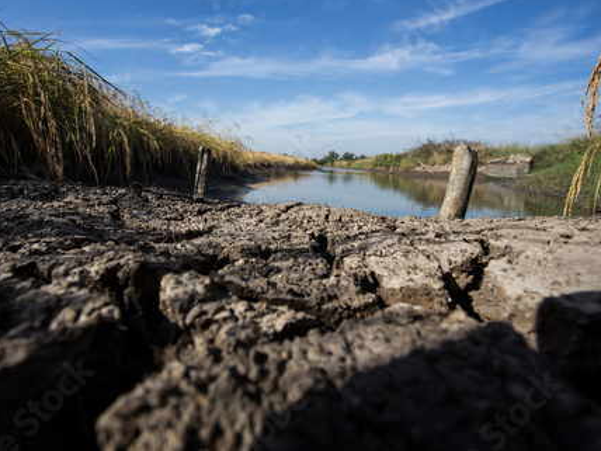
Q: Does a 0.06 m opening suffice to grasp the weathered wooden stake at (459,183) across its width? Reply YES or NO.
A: NO
